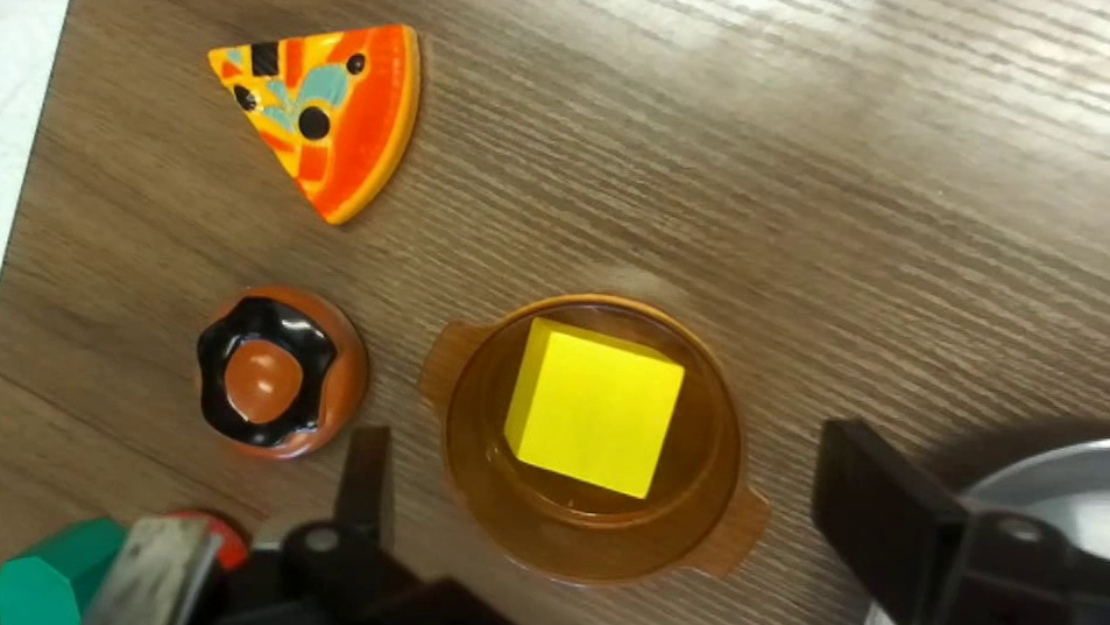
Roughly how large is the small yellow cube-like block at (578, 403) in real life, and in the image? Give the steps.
True span ≈ 4.7 cm
Endpoints: (516, 384), (667, 430)
Span in the image = √((667 - 516)² + (430 - 384)²) = 158 px
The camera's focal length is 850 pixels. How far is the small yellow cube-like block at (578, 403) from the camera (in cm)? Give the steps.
Depth = focal length × true span / span in the image = 850 × 4.7 / 158 = 25.3 cm
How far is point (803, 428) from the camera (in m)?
0.262
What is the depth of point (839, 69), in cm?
24.1
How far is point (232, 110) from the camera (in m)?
0.291
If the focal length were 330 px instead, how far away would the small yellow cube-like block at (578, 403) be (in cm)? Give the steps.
Depth = focal length × true span / span in the image = 330 × 4.7 / 158 = 9.8 cm
